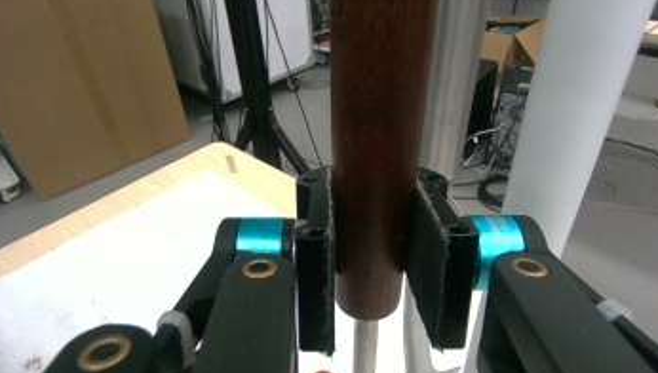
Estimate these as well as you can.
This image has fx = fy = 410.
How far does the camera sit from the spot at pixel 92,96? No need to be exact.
I'd say 1.77 metres.
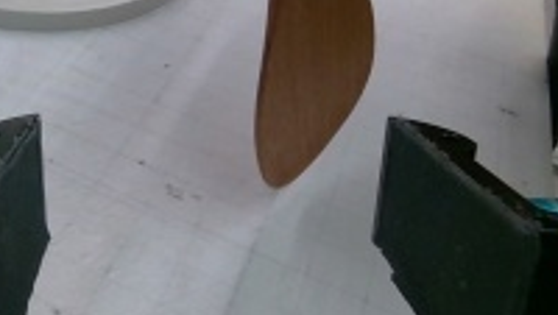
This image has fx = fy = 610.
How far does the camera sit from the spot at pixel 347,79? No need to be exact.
I'd say 0.26 metres.
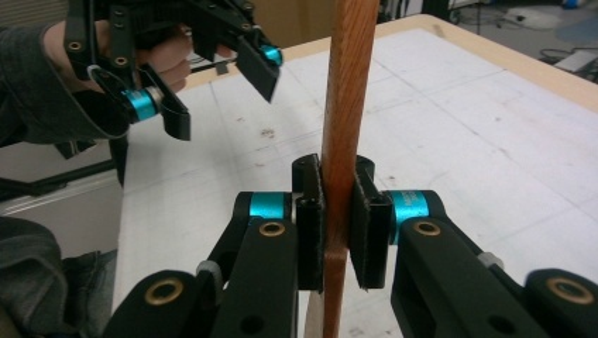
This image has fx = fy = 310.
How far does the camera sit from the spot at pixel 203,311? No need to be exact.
I'd say 0.06 metres.
